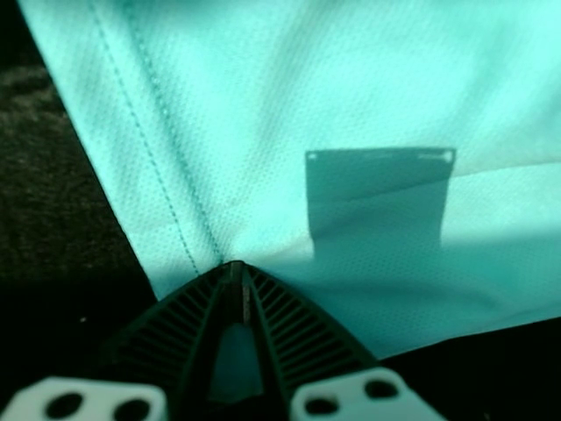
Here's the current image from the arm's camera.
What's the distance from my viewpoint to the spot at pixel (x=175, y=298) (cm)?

10.4 cm.

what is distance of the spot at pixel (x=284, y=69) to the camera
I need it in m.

0.110 m.

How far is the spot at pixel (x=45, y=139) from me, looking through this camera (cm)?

11.1 cm.

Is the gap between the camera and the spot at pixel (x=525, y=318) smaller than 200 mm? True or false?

True.

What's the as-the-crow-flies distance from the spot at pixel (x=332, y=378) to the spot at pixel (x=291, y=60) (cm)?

8.0 cm.

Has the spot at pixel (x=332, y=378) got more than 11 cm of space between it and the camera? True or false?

False.

